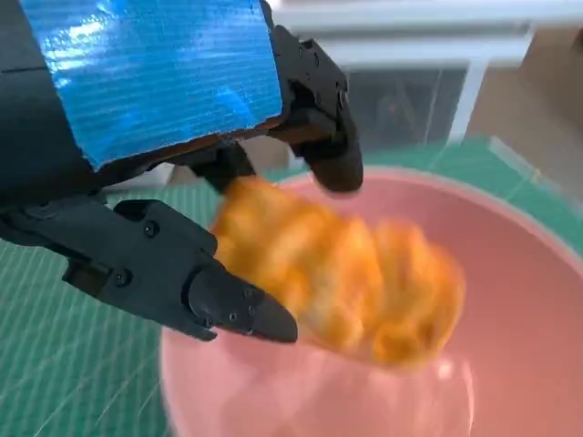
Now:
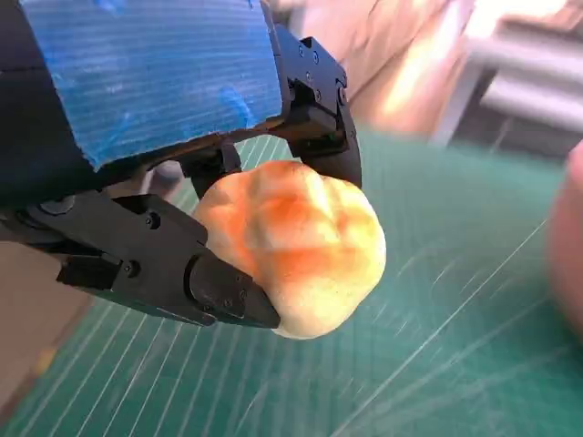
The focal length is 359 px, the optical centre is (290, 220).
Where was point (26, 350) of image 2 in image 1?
out of view
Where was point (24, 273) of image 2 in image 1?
out of view
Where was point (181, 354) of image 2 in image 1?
out of view
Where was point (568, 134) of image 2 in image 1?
[392, 77]
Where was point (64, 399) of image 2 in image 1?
out of view
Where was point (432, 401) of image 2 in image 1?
out of view
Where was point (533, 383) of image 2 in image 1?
out of view
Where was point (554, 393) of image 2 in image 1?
out of view
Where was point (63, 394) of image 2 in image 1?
out of view
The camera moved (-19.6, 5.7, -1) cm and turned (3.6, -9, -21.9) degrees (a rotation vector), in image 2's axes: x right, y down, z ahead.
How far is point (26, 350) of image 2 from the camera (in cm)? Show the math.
Same point in image 1: out of view, so can't triangulate
Estimated depth ~ 15.5 cm
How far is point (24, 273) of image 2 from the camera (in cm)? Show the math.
Same point in image 1: out of view, so can't triangulate
Estimated depth ~ 18.5 cm
